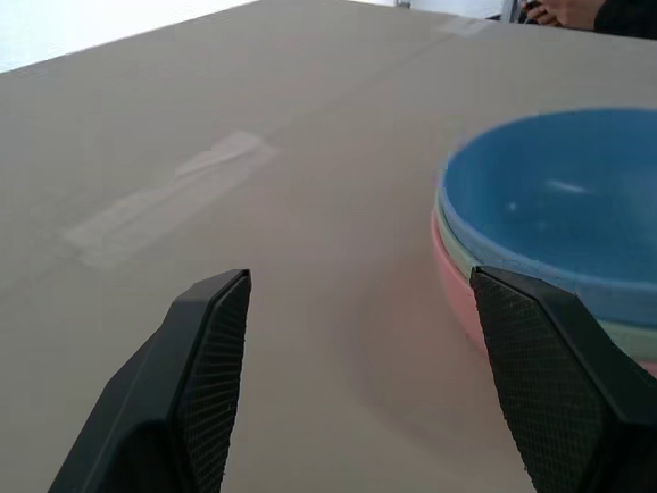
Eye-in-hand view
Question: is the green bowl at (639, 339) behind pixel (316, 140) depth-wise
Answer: No

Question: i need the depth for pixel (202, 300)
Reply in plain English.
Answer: It's roughly 0.078 m from the lens.

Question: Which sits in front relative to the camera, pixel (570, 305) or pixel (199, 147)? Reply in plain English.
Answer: That would be pixel (570, 305).

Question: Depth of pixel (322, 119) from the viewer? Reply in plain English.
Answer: Somewhere near 0.419 m.

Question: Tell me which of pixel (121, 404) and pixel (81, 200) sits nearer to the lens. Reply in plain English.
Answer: Pixel (121, 404) is closest.

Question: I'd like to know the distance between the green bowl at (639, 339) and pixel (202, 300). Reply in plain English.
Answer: They're about 0.145 m apart.

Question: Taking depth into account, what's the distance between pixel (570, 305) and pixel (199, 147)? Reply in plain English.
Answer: roughly 0.354 m

